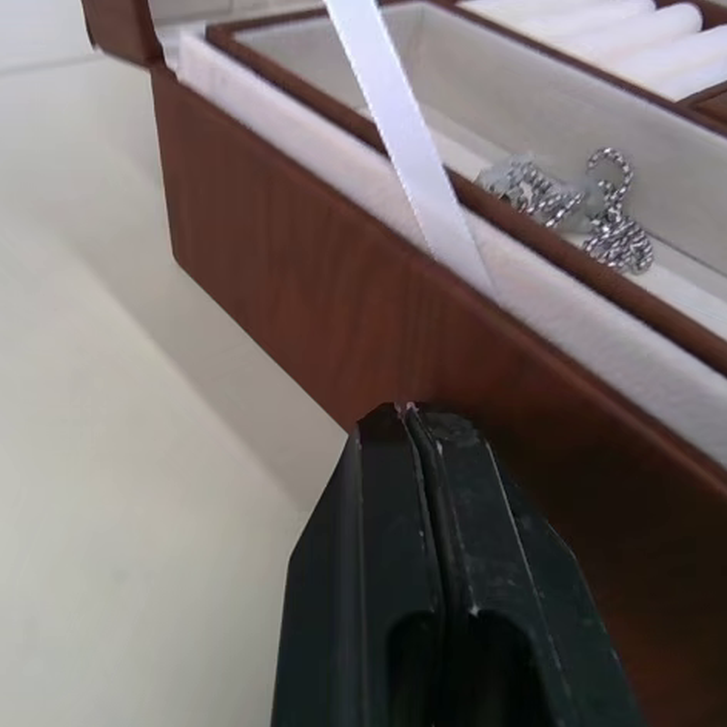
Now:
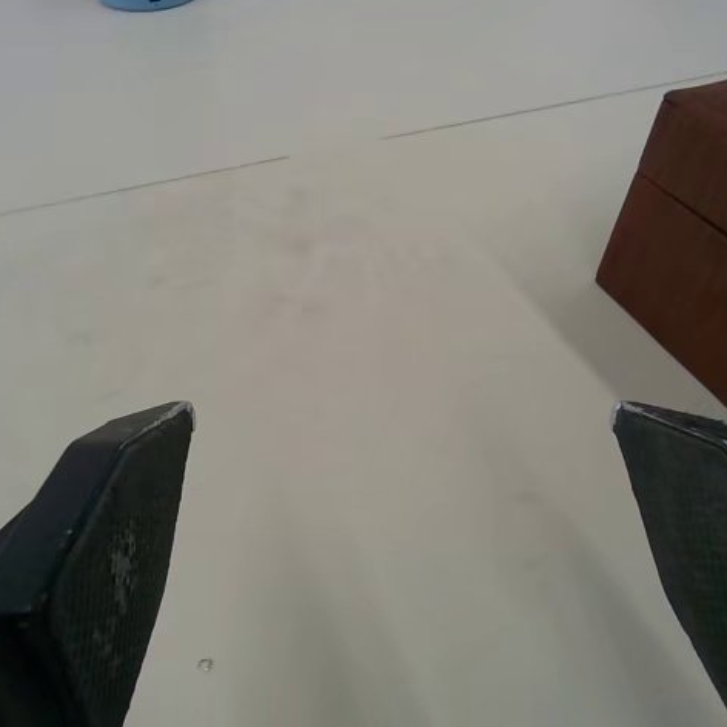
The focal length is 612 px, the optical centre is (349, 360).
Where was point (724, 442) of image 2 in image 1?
on the gripper
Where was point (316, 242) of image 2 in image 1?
out of view
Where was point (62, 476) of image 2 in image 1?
on the gripper
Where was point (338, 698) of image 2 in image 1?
out of view
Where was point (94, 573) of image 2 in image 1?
on the gripper
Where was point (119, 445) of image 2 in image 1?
on the gripper
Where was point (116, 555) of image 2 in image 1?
on the gripper
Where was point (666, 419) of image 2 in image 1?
on the gripper
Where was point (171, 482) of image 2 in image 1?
on the gripper
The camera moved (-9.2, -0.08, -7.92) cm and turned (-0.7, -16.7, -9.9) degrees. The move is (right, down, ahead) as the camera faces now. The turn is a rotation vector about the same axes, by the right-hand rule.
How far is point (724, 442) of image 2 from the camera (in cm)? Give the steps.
In image 1: it moves with the camera, so can't triangulate
Depth ≈ 7.3 cm
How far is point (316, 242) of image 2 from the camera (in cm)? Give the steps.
In image 1: out of view, so can't triangulate
Depth ≈ 26.8 cm
